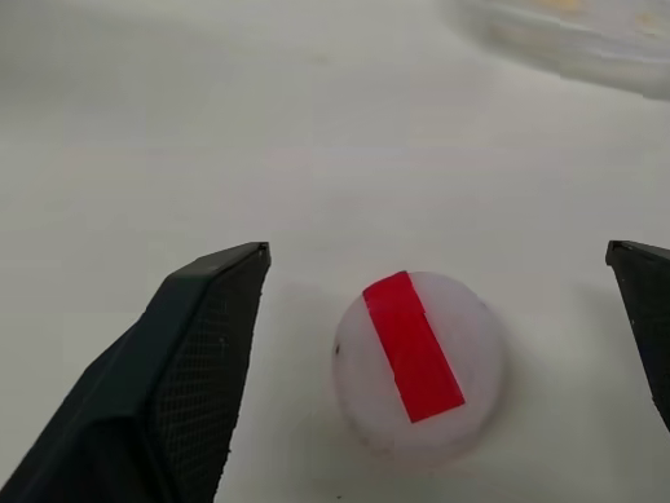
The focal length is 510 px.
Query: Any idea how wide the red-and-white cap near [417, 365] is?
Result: 1.3 inches
